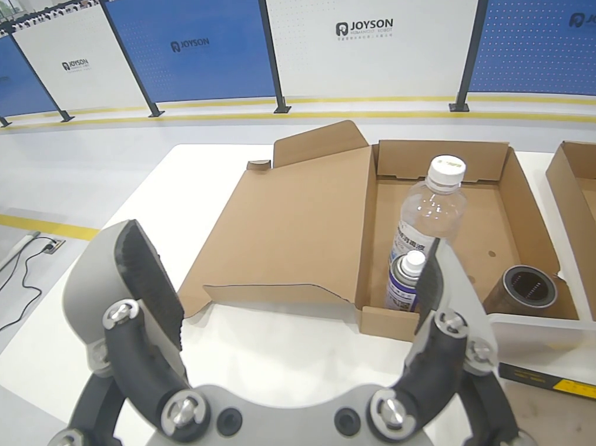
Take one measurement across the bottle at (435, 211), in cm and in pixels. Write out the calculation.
Real size ≈ 5.6 cm
Edge pixels: (403, 204), (461, 218)
Size in pixels = √((461 − 403)² + (218 − 204)²) = 60 px
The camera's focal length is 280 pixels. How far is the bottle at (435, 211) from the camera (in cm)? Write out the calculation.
Distance = focal length × real size / size in pixels = 280 × 5.6 / 60 = 26.1 cm
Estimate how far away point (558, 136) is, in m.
1.69
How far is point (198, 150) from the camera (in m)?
0.70
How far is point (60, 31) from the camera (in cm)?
261.2
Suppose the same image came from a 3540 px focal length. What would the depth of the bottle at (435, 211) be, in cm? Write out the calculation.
Distance = focal length × real size / size in pixels = 3540 × 5.6 / 60 = 330.4 cm
